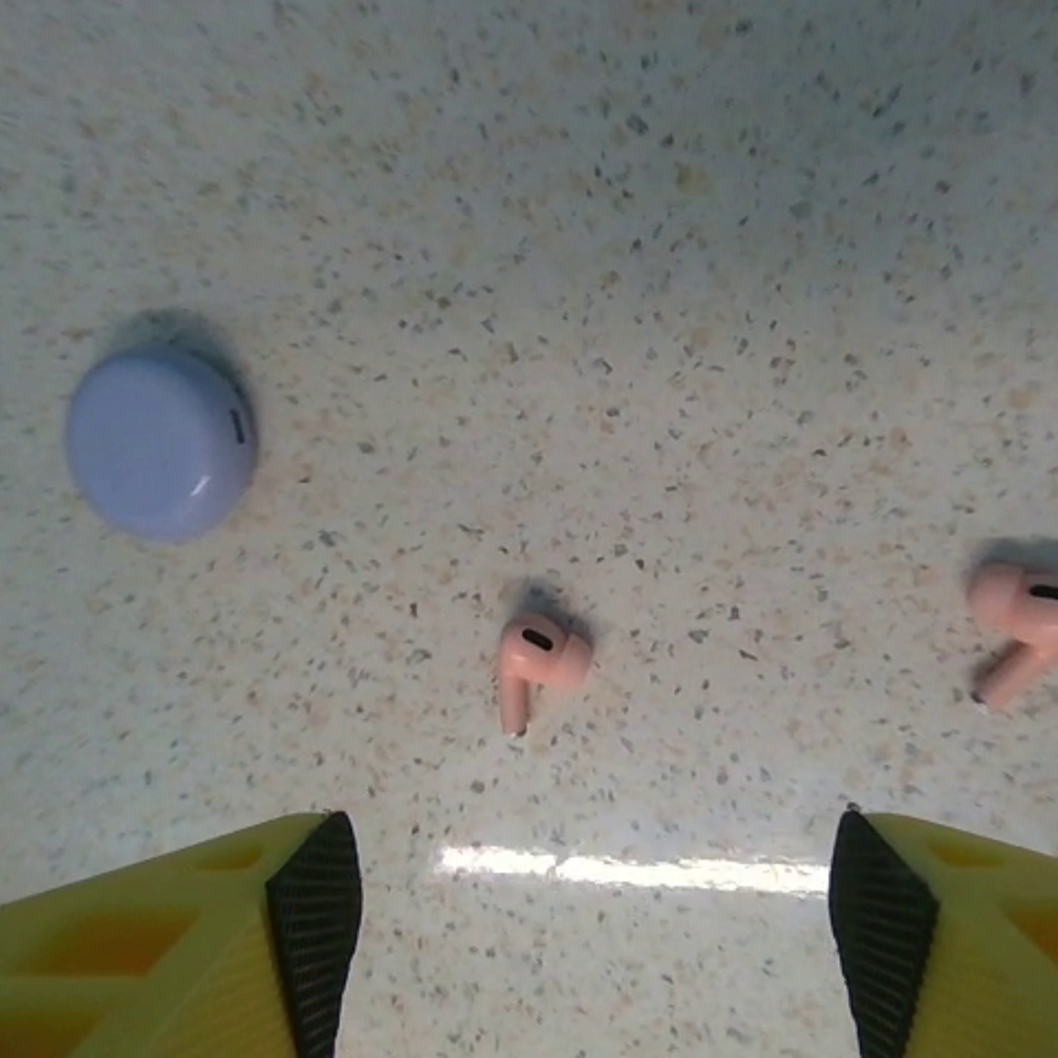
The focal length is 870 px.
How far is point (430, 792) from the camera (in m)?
0.23
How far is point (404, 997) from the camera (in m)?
0.24
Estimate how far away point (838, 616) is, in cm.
19.0
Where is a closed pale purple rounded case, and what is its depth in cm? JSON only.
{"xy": [159, 441], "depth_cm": 20.8}
